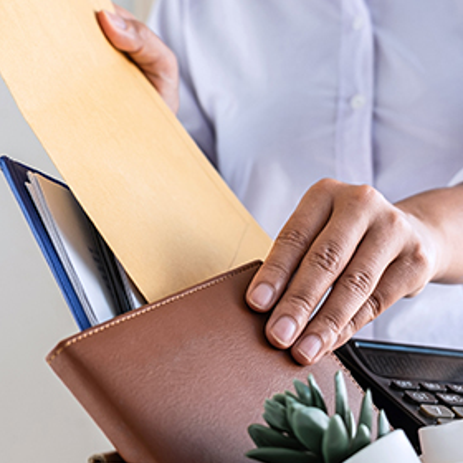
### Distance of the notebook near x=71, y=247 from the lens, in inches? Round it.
24 in

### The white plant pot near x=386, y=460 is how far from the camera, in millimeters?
453 mm

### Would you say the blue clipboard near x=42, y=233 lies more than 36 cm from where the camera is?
yes

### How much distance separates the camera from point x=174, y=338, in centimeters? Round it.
53 cm

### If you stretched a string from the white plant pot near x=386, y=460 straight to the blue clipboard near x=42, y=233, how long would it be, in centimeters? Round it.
25 cm

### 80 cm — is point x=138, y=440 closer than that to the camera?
yes

